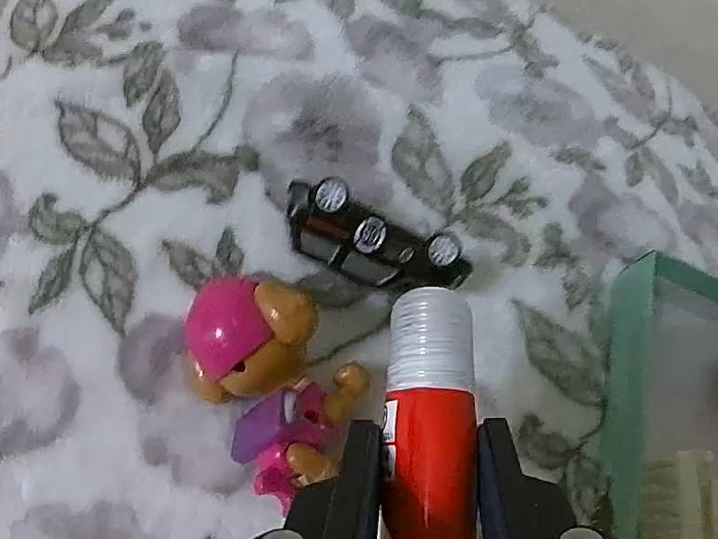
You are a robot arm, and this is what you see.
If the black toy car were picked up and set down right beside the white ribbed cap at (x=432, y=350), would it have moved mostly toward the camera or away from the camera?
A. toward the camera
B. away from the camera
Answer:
A
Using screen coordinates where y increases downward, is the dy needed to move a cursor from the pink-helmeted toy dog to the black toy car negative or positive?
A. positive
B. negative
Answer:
B
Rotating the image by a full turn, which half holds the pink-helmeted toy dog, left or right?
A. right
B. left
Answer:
B
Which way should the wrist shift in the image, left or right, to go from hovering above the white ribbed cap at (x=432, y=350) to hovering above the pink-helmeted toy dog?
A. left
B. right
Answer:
A
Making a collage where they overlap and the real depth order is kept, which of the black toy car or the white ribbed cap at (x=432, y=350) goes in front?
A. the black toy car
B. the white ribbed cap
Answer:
B
